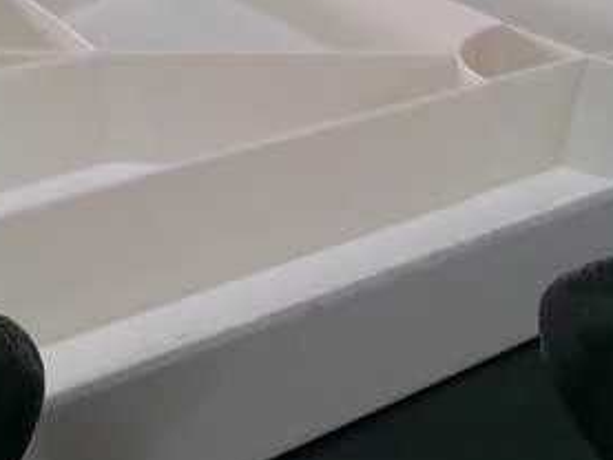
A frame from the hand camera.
distance camera the spot at (359, 133)
Use inches. Format: JSON -> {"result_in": 7.0}
Along the viewing direction, how far away is the spot at (364, 330) (inches)? Format: JSON -> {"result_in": 5.4}
Find the depth of the spot at (428, 370). Use inches. Format: JSON -> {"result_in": 6.0}
Please give distance of the spot at (428, 370) from the spot at (359, 133). Use inches. Format: JSON -> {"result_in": 2.0}
